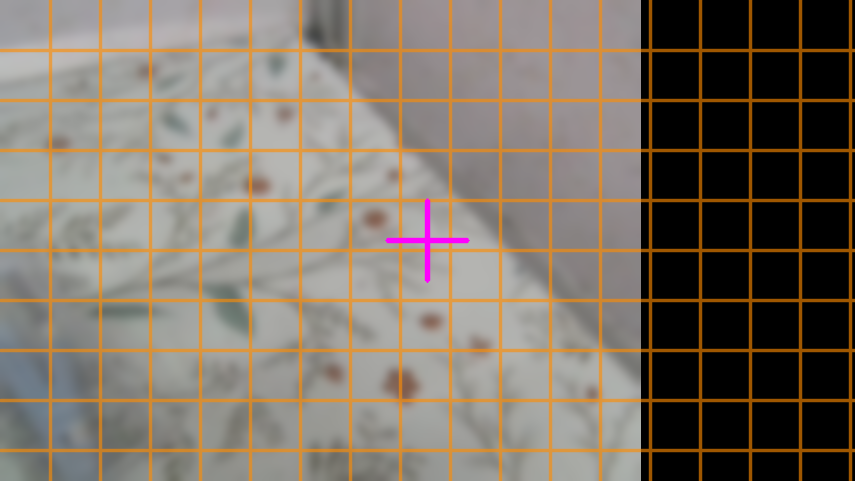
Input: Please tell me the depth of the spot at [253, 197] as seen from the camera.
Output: The camera is 33.1 centimetres from the spot at [253, 197].
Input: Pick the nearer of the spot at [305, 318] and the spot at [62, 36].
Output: The spot at [305, 318], I think.
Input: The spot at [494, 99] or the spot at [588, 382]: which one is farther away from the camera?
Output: Looks like the spot at [494, 99].
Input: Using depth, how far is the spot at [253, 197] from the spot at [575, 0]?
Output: Approximately 20.6 centimetres.
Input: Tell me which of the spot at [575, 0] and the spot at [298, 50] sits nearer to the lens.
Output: The spot at [575, 0], by the look of it.
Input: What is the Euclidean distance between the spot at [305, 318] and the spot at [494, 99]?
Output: That's roughly 20.3 centimetres.
